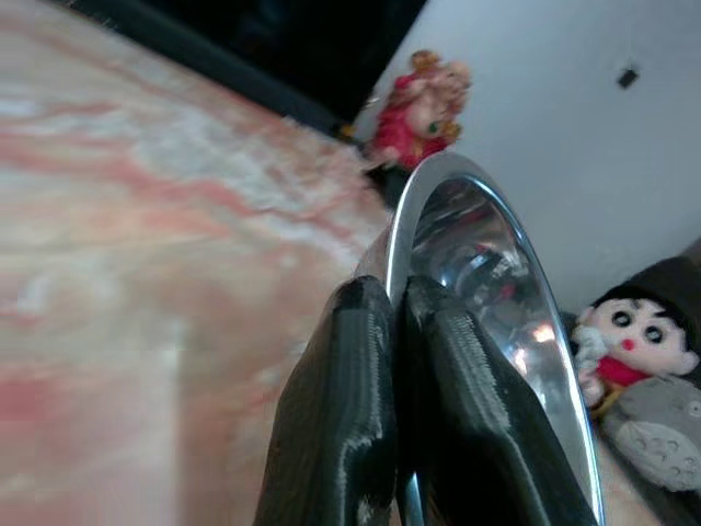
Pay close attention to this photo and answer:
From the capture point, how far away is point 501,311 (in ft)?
0.691

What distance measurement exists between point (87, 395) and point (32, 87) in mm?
310

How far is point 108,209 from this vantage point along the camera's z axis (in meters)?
0.299

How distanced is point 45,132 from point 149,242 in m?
0.132

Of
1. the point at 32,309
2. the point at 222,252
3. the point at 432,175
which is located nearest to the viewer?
the point at 432,175

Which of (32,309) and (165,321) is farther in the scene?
(165,321)

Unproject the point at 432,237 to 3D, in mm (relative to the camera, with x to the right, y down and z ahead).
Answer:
(31, -12, 179)

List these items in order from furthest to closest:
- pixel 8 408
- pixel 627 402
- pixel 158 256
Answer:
pixel 627 402 > pixel 158 256 > pixel 8 408

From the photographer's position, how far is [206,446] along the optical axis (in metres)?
0.205

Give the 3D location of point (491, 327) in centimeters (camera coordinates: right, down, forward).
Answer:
(6.4, 2.9, 20.9)

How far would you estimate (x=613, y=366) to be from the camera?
104.7cm

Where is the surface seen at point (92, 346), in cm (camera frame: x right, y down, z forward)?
(-12.6, 3.8, 21.2)

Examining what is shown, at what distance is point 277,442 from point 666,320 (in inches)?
48.46

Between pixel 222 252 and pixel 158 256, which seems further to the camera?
pixel 222 252

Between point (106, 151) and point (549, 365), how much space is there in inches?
13.88

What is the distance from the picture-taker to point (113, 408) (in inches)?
7.64

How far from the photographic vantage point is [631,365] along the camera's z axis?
1034 millimetres

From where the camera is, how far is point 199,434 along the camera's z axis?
20.7 cm

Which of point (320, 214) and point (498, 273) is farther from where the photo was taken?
point (320, 214)

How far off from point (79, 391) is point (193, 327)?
74mm

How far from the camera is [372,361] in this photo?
6.5 centimetres

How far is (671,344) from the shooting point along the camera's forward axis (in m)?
1.018

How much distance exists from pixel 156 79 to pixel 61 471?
1.597 feet
